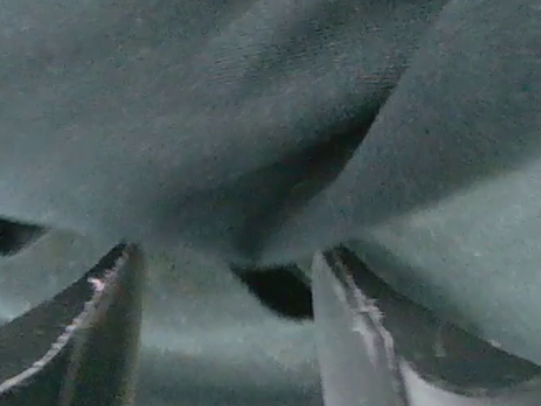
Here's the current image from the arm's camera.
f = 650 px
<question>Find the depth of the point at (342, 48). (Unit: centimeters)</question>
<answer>approximately 13.4 cm</answer>
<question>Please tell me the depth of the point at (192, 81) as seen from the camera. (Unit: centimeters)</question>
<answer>approximately 13.9 cm</answer>
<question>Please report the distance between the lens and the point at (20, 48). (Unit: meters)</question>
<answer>approximately 0.141 m</answer>
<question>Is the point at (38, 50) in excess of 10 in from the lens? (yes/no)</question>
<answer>no</answer>
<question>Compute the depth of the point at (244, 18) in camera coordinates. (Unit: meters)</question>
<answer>approximately 0.135 m</answer>
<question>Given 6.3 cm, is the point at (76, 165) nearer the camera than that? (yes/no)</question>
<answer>no</answer>
